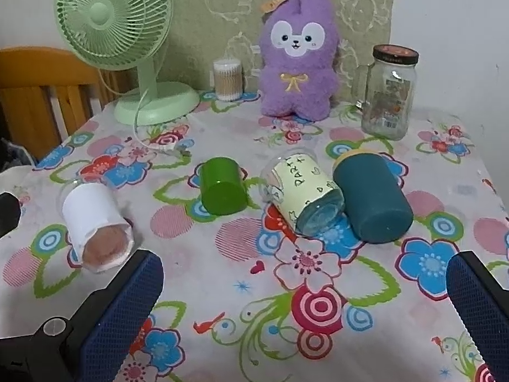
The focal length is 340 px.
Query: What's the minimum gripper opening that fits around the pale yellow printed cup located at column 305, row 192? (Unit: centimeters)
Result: 6
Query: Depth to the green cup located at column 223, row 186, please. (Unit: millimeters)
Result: 351
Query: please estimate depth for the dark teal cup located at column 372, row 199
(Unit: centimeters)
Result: 33
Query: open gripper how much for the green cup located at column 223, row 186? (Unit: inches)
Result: 2
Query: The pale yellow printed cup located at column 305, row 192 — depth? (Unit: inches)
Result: 13
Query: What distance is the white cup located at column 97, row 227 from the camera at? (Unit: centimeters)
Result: 26
